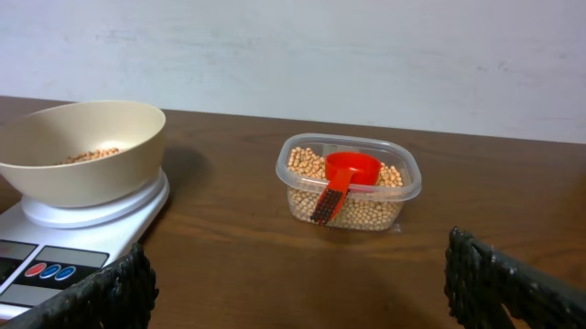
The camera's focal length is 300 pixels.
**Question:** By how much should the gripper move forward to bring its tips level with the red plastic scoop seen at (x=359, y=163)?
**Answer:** 26.5 cm.

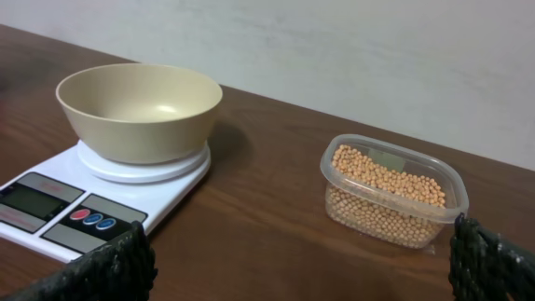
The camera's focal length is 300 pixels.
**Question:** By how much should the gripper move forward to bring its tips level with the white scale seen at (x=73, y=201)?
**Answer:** 16.7 cm.

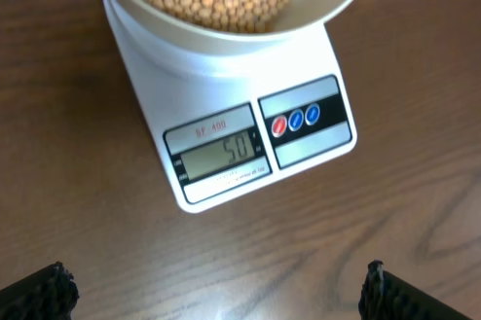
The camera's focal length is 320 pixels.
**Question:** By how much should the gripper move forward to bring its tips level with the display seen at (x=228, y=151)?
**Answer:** 14.0 cm.

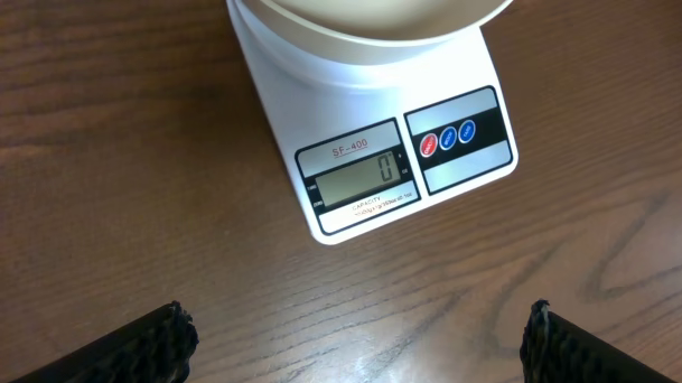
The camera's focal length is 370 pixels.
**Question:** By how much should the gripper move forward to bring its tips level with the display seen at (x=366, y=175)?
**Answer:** 13.9 cm.

